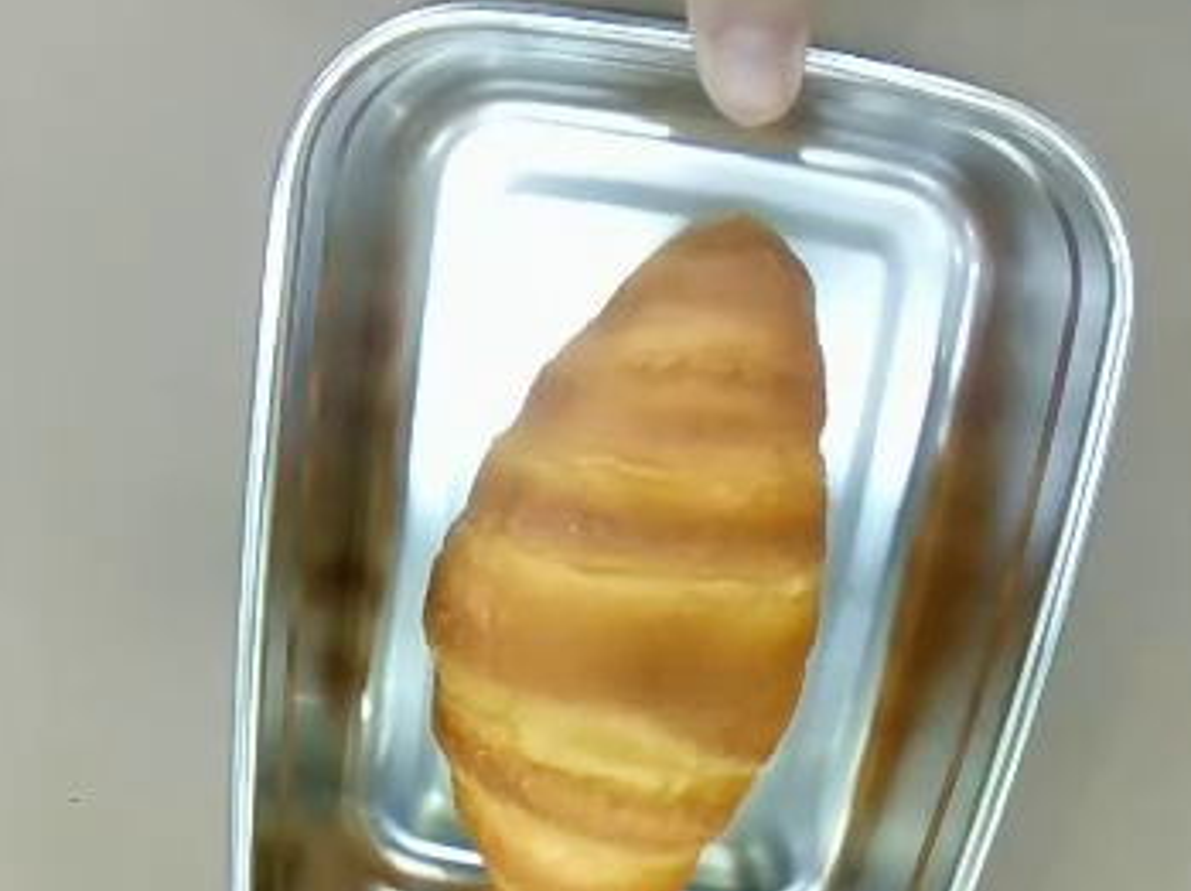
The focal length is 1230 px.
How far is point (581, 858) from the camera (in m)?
0.221
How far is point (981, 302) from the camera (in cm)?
20.6
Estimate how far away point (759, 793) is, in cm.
25.4
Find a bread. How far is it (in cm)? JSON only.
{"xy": [633, 558], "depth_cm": 19.5}
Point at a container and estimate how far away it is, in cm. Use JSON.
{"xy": [489, 162], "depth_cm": 21.2}
